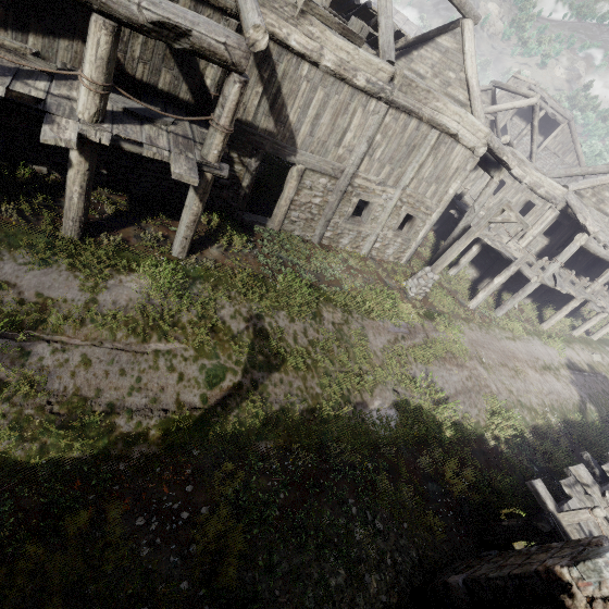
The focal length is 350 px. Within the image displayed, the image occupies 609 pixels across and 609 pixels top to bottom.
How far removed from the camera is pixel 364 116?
34.3 feet

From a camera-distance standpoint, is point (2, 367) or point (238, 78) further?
point (238, 78)

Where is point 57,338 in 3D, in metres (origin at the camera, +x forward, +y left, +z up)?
(6.18, 4.39, -0.61)

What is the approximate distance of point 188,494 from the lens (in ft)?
18.9

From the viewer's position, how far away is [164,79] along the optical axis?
818cm

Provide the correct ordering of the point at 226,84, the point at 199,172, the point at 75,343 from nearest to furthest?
the point at 75,343, the point at 226,84, the point at 199,172

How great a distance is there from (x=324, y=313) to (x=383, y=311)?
8.43 feet

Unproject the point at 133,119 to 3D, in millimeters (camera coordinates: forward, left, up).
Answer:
(7270, 3573, 3867)

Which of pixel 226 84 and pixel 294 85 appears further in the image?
pixel 294 85

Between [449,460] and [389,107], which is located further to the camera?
[389,107]

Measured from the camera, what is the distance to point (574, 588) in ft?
14.7

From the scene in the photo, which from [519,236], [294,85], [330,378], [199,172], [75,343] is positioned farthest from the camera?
[519,236]

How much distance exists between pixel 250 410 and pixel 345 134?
8.47 m

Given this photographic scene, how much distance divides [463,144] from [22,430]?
14170 mm

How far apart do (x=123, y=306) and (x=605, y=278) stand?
22.5m

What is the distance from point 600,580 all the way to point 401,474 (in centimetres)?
419

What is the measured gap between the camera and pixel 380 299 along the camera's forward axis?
39.3 ft

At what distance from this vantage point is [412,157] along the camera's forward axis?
12001mm

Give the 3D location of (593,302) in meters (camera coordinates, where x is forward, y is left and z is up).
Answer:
(20.40, -16.94, 0.08)

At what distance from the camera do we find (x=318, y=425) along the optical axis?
7.59 m

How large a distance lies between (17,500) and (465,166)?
49.5ft

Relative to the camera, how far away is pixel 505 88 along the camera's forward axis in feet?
82.7

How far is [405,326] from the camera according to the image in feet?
39.8
